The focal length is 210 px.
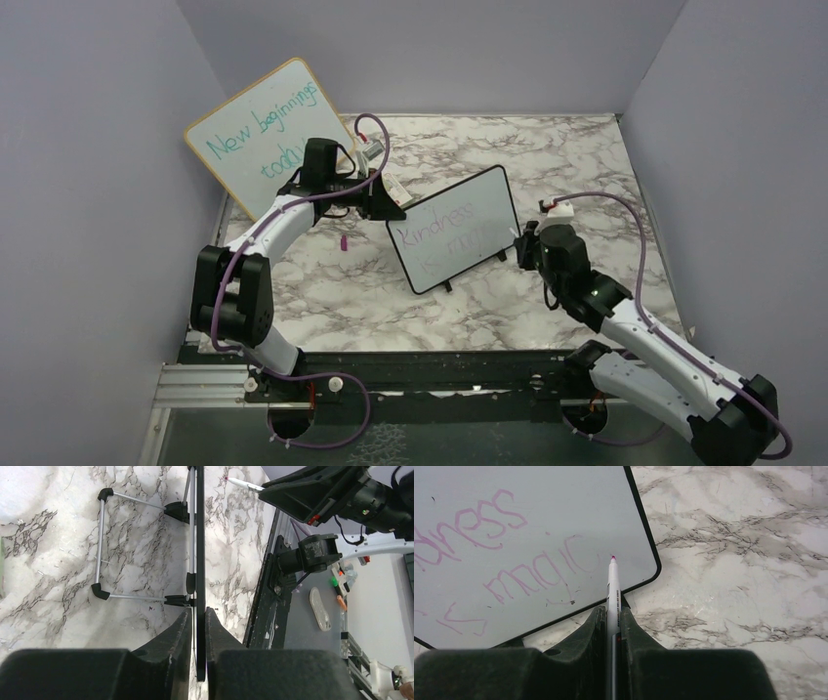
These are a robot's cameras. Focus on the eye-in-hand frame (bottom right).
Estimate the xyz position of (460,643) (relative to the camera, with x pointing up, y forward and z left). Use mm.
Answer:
(-75, 265, 205)

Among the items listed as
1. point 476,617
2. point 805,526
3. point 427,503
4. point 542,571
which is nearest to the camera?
point 427,503

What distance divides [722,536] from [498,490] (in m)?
0.270

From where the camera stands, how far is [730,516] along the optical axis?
0.299 meters

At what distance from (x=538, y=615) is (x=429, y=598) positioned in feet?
0.359

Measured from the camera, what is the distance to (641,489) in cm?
32.9

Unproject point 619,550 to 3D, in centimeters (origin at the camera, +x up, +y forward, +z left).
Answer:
(3.6, 22.3, 0.3)

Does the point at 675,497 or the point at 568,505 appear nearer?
the point at 568,505

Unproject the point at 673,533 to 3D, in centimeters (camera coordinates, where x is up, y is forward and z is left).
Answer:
(7.3, 30.4, -7.3)

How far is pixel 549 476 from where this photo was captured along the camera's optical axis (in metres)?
0.169

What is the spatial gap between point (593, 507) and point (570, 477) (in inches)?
1.21

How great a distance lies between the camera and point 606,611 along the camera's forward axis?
14.3cm

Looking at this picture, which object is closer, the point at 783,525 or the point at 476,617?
the point at 476,617

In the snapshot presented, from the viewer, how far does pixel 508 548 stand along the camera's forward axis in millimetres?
202

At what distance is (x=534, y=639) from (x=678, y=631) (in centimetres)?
19.6

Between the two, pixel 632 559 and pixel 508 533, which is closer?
pixel 508 533

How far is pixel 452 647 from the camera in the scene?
0.874 ft

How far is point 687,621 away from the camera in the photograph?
0.896 feet

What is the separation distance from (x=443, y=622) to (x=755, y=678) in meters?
0.310

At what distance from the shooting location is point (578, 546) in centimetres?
21.3

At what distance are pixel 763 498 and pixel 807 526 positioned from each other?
0.221ft

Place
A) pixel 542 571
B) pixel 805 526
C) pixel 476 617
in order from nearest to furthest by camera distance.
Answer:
pixel 542 571
pixel 476 617
pixel 805 526

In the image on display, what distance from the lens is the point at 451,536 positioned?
18.6 centimetres
